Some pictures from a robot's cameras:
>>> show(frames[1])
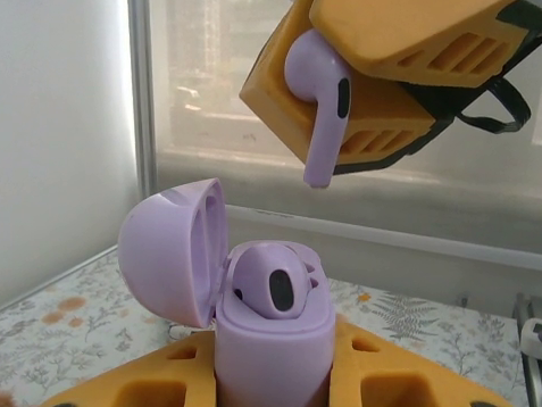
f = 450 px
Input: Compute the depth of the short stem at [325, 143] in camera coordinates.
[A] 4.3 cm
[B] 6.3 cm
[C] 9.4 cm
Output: [C]
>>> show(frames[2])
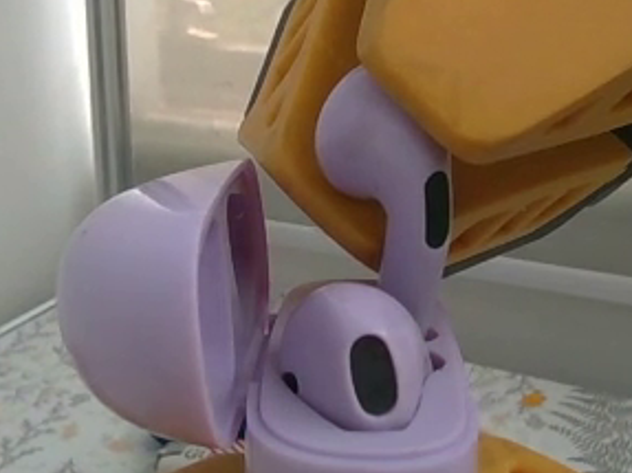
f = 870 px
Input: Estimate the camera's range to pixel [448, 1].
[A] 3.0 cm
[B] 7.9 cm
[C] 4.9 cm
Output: [B]
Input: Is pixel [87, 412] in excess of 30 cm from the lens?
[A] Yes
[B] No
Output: [A]
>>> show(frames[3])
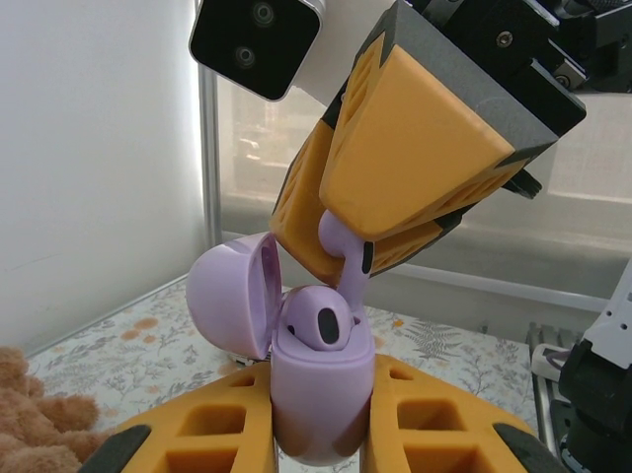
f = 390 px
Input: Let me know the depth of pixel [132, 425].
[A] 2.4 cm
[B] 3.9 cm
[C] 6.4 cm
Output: [C]
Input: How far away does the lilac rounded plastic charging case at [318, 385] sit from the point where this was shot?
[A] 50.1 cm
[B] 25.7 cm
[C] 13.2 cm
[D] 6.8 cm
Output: [D]
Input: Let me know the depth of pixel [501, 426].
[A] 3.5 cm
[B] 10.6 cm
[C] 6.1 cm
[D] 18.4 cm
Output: [C]
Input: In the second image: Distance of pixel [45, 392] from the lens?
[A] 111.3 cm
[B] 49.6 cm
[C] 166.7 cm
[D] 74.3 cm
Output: [D]
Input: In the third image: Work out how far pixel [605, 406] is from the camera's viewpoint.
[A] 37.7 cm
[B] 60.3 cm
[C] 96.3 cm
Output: [A]
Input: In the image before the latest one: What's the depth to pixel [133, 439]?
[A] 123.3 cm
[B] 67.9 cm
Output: [B]
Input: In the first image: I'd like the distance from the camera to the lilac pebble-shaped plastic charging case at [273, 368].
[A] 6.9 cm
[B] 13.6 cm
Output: [A]
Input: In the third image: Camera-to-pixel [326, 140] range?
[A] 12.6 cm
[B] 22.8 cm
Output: [A]
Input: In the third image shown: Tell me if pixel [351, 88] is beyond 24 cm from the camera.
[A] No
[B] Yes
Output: [A]
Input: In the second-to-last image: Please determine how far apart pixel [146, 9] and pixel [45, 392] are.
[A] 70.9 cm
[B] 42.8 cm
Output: [B]
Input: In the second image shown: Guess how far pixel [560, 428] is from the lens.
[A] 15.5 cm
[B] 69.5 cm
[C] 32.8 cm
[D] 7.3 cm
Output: [B]
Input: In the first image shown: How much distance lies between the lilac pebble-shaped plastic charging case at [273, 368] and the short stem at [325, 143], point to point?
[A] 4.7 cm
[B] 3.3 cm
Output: [A]
